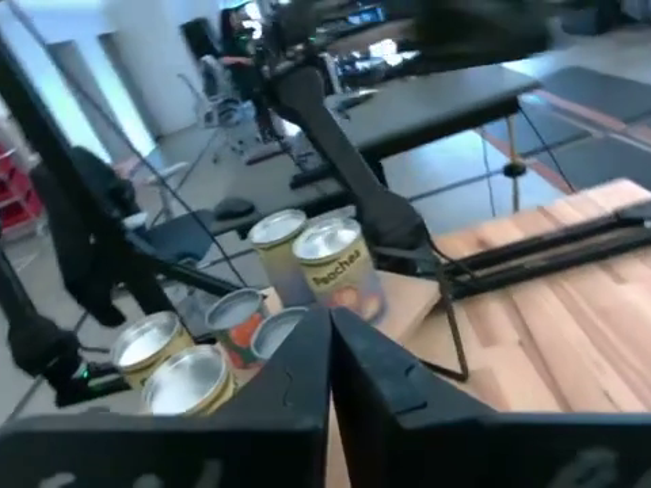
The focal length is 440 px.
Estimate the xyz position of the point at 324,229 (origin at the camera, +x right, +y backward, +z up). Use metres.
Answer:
(-0.002, -0.438, 0.014)

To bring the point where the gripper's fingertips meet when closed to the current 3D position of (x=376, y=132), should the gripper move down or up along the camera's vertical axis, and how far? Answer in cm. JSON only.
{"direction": "up", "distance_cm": 26.3}

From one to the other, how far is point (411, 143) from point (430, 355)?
1.691ft

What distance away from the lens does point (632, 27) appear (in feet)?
14.223

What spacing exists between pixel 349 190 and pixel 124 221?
1.014 feet

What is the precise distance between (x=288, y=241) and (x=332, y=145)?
0.198 metres

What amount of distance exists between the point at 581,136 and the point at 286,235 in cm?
296.6

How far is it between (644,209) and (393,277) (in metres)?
0.421

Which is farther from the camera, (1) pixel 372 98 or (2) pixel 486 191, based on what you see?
(2) pixel 486 191

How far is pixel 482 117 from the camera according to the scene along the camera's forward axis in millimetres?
935

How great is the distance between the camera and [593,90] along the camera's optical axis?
3411 mm

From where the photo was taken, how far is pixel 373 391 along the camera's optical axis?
6.9 centimetres

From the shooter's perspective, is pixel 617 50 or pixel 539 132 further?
pixel 617 50

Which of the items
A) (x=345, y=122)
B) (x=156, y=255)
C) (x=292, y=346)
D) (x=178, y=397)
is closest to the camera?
(x=292, y=346)

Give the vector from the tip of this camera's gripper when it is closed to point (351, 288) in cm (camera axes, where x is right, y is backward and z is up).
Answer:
(2.2, -30.7, -2.2)

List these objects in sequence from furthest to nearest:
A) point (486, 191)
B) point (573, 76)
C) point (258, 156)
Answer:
point (573, 76)
point (486, 191)
point (258, 156)

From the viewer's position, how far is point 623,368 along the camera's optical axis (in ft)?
1.597

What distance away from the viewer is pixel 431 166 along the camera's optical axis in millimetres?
3229

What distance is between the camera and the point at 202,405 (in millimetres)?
290

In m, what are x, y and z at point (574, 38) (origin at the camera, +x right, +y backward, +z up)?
(2.525, -4.668, 2.094)

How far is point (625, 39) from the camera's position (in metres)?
4.147

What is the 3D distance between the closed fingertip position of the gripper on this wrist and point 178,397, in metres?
0.233

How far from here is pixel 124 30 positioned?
14.400 ft

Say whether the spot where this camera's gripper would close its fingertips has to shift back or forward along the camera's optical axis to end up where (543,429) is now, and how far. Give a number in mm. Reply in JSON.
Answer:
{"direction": "back", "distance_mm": 73}

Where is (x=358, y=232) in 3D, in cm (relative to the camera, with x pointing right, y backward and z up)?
(3.0, -41.4, 1.1)

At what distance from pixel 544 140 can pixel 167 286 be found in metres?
2.947

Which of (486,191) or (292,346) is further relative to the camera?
(486,191)
